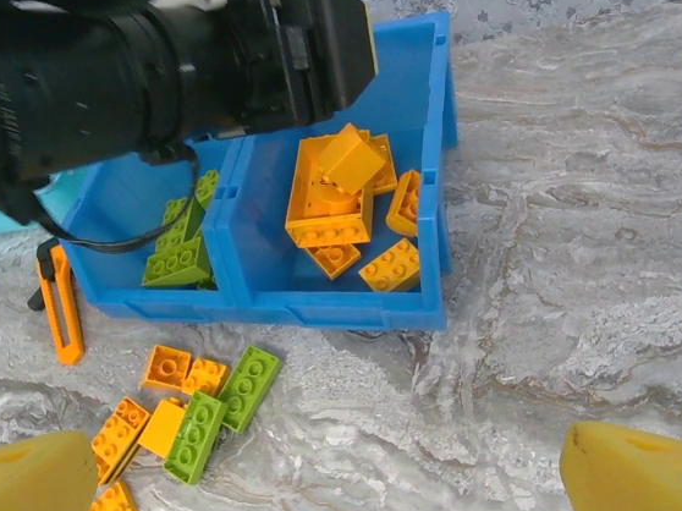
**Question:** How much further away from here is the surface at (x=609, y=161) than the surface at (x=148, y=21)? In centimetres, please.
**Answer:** approximately 21.6 centimeters

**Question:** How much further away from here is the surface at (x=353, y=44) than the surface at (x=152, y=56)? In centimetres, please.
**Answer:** approximately 5.5 centimeters

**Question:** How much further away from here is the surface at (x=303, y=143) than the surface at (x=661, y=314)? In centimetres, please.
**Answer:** approximately 9.8 centimeters

